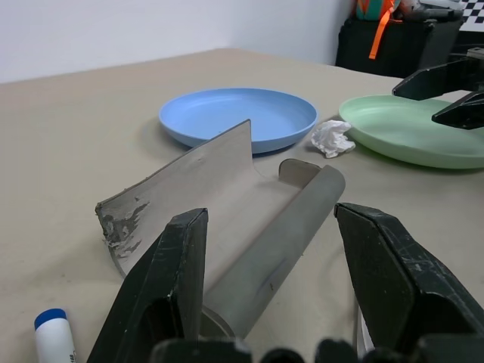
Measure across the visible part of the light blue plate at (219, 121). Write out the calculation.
True size ≈ 17.8 cm
Edge pixels: (160, 121), (315, 121)
Size in the image = 315 − 160 = 155 px
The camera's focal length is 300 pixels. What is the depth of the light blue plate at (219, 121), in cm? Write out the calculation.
Distance = focal length × true size ÷ size in the image = 300 × 17.8 ÷ 155 = 34.5 cm
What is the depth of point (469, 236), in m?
0.21
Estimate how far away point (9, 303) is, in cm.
15.9
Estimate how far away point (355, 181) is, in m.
0.27
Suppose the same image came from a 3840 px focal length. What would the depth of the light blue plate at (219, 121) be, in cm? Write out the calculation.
Distance = focal length × true size ÷ size in the image = 3840 × 17.8 ÷ 155 = 441.0 cm
